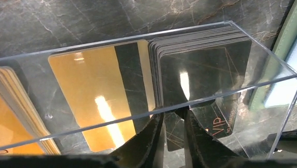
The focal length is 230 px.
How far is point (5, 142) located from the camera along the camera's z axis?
0.407ft

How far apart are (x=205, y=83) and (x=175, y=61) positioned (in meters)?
0.020

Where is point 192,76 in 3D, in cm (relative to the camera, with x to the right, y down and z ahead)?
(2.5, -0.4, 12.2)

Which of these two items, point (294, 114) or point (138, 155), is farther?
point (294, 114)

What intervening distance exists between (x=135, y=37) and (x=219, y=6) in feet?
0.176

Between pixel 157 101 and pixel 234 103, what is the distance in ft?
0.186

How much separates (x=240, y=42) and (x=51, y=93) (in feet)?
0.362

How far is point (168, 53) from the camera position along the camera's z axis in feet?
0.402

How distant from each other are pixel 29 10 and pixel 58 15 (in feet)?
0.039

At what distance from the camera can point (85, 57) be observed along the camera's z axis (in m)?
0.131

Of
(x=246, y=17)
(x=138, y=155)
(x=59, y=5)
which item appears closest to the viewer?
(x=138, y=155)

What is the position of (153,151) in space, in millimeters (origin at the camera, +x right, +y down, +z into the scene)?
(2, 24, 82)

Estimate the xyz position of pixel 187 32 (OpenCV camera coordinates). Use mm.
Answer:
(24, -31, 134)

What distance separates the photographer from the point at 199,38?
129 millimetres

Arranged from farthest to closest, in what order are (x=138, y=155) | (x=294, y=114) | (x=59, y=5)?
(x=294, y=114) → (x=59, y=5) → (x=138, y=155)

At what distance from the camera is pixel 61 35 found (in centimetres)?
12.5

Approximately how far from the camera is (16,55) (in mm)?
127

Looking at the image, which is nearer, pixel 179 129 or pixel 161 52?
pixel 161 52

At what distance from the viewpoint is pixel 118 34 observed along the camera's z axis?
0.130 m

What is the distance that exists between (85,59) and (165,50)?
4.5 cm

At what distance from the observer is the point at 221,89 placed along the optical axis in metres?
0.122

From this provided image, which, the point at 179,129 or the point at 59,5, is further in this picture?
the point at 179,129

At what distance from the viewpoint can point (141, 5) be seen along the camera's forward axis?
123 mm
